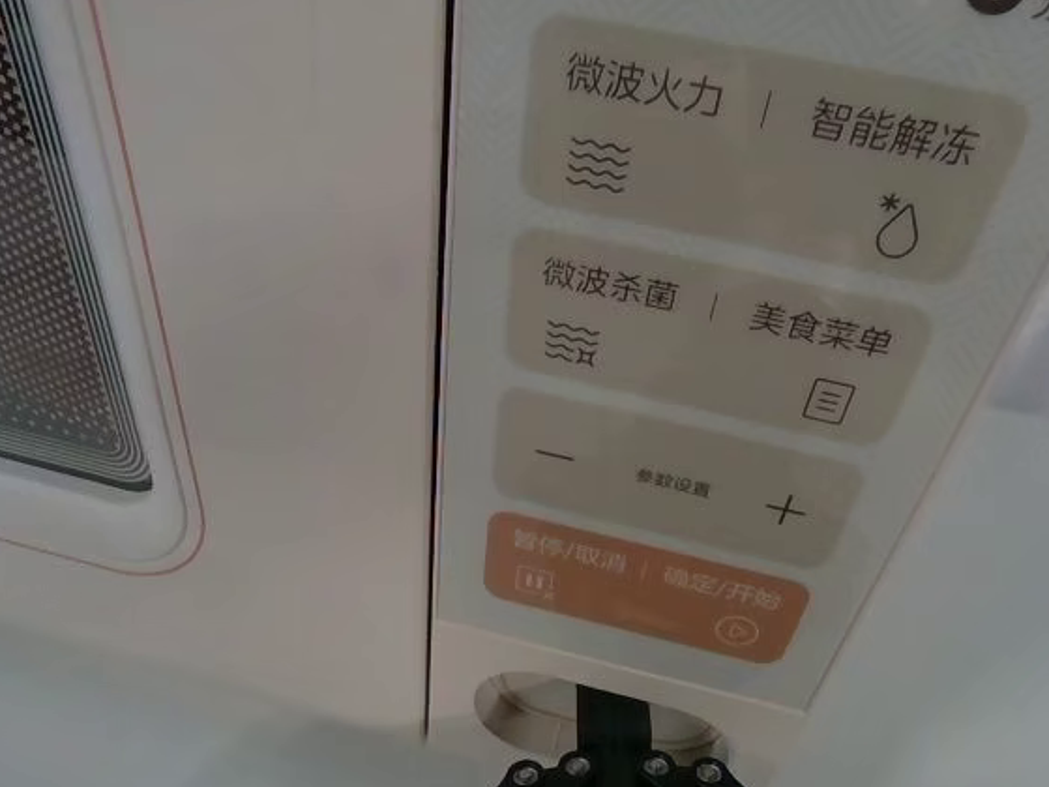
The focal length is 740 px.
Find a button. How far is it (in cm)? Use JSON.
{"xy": [540, 701], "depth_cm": 17.7}
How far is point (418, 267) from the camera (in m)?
0.109
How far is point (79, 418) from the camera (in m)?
0.150
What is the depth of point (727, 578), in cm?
13.1
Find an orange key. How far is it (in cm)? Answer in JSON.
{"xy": [645, 585], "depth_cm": 13.6}
